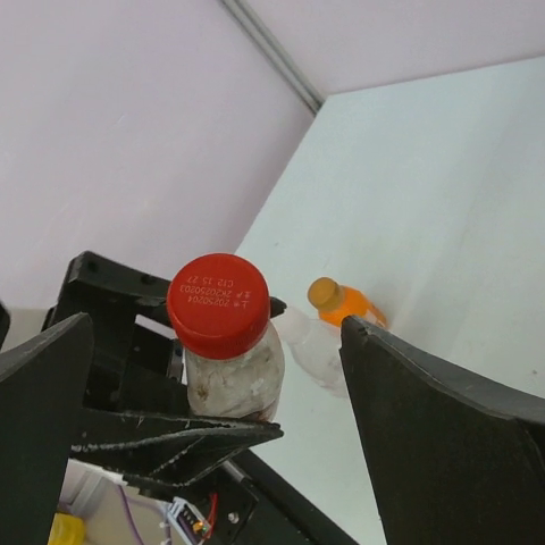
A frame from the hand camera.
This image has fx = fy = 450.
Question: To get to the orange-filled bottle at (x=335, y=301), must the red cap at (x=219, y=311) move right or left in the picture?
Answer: right

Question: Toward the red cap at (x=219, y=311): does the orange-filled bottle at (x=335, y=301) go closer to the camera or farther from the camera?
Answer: closer

